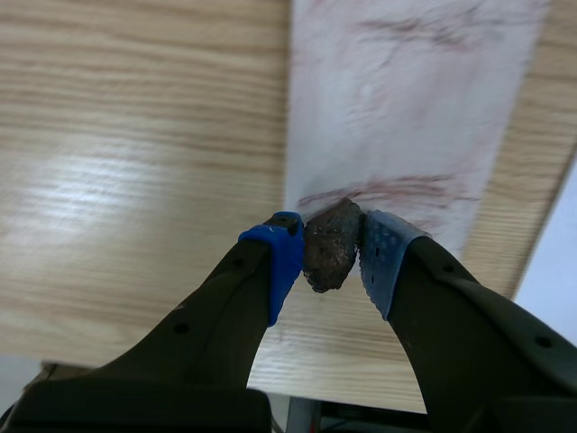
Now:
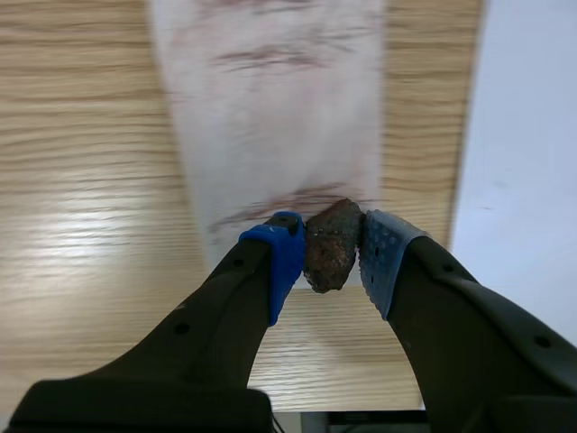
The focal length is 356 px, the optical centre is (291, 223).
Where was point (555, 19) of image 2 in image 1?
out of view
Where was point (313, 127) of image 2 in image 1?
[433, 115]
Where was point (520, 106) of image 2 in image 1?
out of view
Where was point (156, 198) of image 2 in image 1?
[241, 164]
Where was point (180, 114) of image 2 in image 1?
[297, 78]
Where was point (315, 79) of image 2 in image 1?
[450, 64]
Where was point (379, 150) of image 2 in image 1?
[493, 149]
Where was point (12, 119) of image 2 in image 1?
[112, 58]
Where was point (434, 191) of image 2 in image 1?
[528, 201]
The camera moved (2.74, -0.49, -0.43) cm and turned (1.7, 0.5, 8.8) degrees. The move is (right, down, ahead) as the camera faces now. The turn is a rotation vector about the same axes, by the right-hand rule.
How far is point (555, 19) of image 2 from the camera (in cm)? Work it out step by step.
Same point in image 1: out of view, so can't triangulate
Estimated depth ≈ 9.9 cm
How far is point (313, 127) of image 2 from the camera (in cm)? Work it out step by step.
Same point in image 1: (433, 115)
Lens distortion: small
Without the rotation = (433, 115) rotated by (-1.7, -0.5, -8.8) degrees = (411, 107)
Disparity in x = 411 − 313 = 98 px
Pixels from centre = 411 − 291 = 120 px
Depth = (focal length × move right − pixels from centre × move ahead) / disparity = (356 × 2.74 − 120 × (-0.43)) / 98 = (975.44 − (-51.6)) / 98 = 1027.04 / 98 = 10.5 cm
